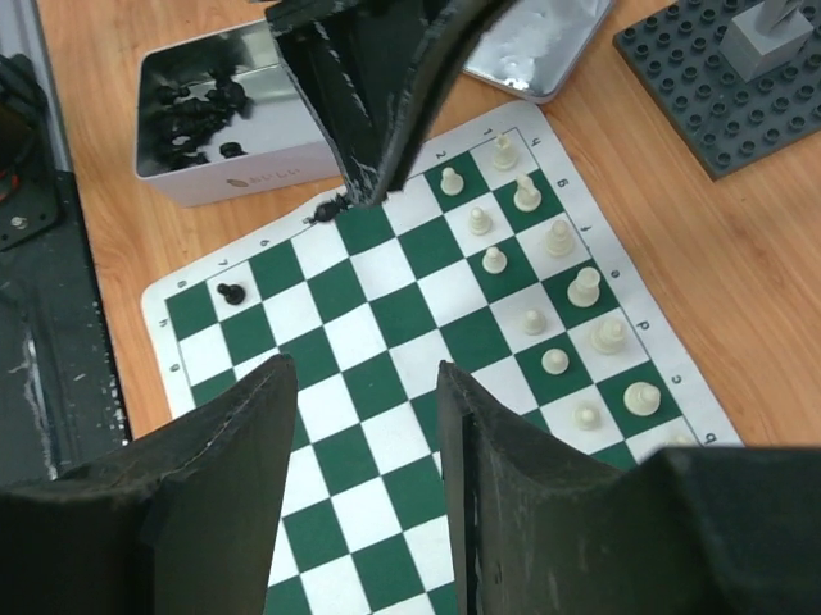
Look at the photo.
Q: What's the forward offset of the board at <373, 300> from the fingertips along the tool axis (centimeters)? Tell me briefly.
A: Still 16.9 centimeters.
